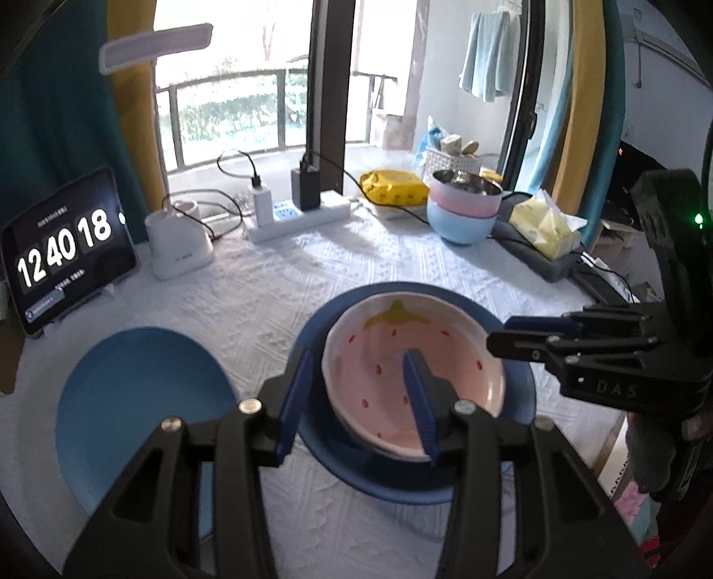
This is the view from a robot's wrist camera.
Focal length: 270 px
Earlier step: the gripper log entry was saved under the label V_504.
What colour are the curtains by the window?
The curtains are teal and yellow.

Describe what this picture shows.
Black gripper jaws reach toward crockery on a white-covered surface by a window, with a second gripper on the right and a screen showing the time on the left.

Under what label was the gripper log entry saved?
Label V_504

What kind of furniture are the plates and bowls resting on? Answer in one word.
Table

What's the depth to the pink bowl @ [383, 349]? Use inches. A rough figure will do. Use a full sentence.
From the viewpoint of this photo, the pink bowl @ [383, 349] is 8 inches away.

